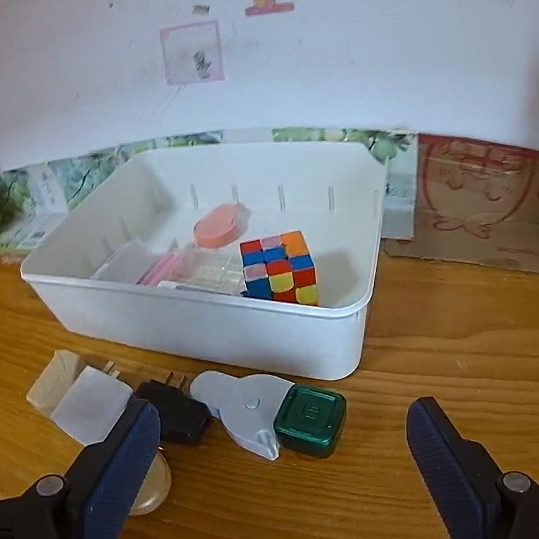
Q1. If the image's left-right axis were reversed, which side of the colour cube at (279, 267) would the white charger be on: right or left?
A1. right

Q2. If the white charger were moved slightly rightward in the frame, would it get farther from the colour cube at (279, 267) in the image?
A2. no

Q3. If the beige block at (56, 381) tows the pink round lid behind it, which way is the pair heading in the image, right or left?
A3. left

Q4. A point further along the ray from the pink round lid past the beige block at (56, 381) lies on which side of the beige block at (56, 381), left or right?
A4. left

